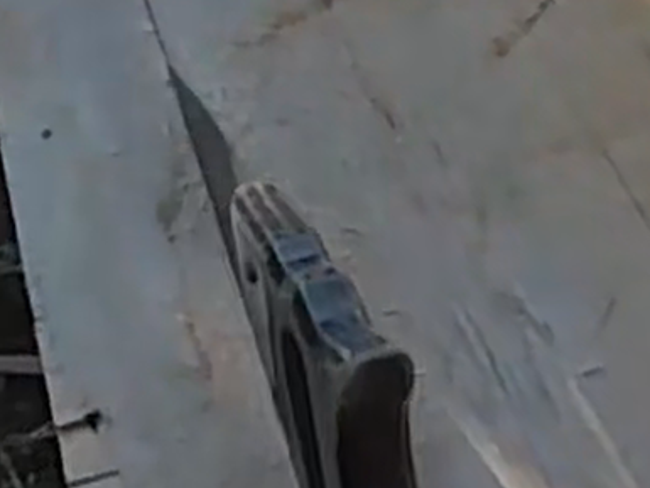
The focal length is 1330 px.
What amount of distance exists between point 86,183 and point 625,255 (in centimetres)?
27.7

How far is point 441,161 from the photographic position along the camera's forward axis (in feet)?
2.294

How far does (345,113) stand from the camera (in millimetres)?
725

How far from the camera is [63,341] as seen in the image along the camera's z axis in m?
0.630

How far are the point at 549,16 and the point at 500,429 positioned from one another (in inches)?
10.68

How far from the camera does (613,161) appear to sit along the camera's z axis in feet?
2.246

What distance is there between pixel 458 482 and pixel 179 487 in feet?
0.396

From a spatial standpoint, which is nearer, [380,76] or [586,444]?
[586,444]

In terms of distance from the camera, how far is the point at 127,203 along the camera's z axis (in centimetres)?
68.3

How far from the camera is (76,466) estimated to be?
592mm

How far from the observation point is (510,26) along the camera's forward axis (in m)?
0.756

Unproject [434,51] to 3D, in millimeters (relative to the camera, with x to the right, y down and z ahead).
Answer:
(63, -110, 752)

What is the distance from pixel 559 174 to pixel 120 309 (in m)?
0.233

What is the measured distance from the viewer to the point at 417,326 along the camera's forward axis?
0.633m

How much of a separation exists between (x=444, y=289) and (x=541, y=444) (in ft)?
0.302

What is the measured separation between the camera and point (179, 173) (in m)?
0.698

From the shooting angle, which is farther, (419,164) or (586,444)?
(419,164)

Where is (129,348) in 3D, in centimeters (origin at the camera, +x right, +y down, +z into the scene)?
(-9.1, 4.9, 62.9)

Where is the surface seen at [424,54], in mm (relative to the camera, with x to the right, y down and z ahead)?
(57, -108, 751)

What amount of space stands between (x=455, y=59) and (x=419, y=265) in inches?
5.89
